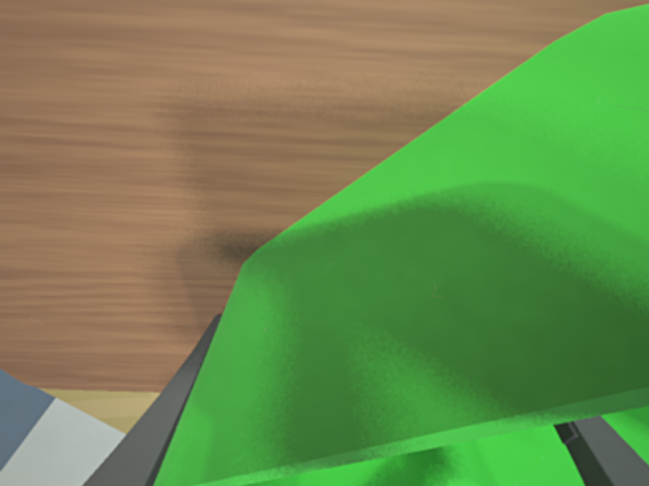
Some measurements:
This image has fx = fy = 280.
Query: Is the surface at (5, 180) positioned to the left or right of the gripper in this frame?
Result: Left for the surface at (5, 180).
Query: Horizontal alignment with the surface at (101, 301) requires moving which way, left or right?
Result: left
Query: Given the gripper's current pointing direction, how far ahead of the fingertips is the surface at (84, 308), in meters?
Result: Around 0.007 meters forward.
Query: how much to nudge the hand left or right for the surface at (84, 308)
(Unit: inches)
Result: Maybe 4.4 inches left.
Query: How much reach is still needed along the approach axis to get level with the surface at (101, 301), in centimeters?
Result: 0.7 centimeters.
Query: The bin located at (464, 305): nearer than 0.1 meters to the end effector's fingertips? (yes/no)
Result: yes
